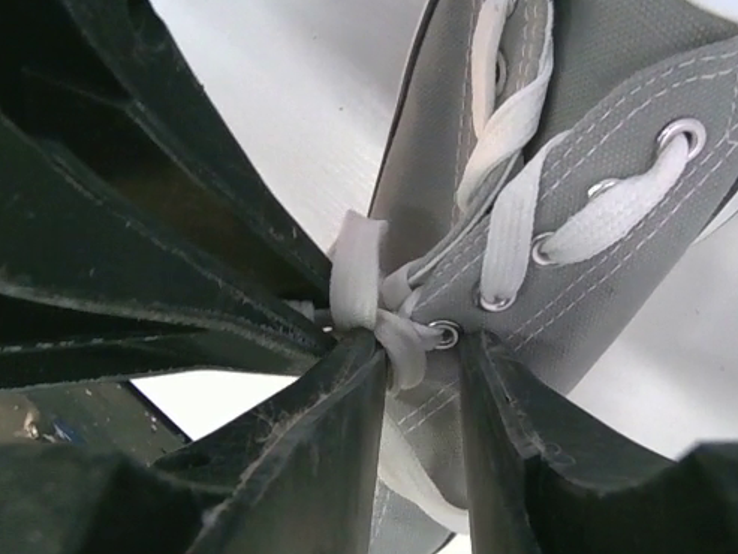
What's the distance to the spot at x=204, y=138 from the camera position? Roughly is fine. Reply in plain English.

It's 11 centimeters away.

Tell me if the spot at x=704, y=467 is nearer to the camera than 6.1 centimeters. (yes/no)

Yes.

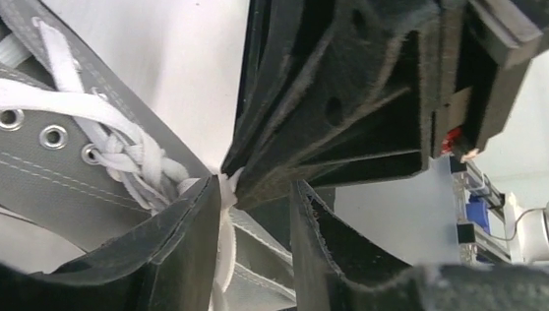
What's the distance to the spot at x=519, y=246 from the camera position? Roughly is fine. Reply in plain English.

It's 86 centimeters away.

Tell me if the spot at x=79, y=97 is nearer to the camera than 20 centimeters. (yes/no)

Yes.

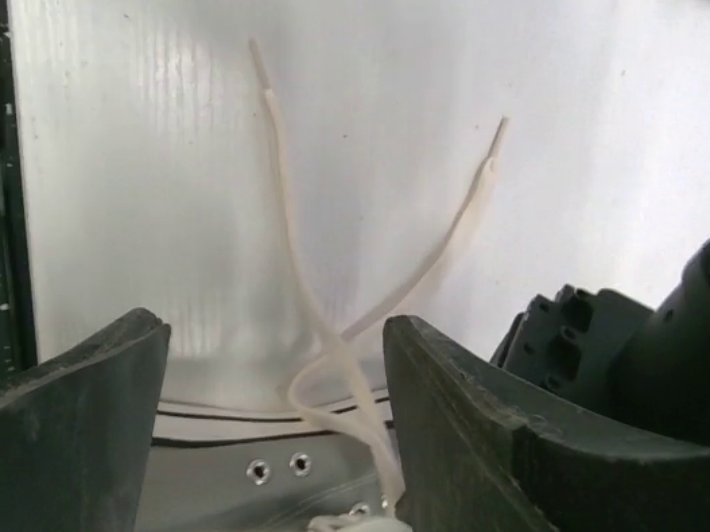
What's the distance to the spot at x=588, y=86 from the camera position? Roughly is fine. Reply in plain English.

It's 27 centimeters away.

Tell me if the spot at x=236, y=89 is nearer to the camera than 9 centimeters. (yes/no)

No.

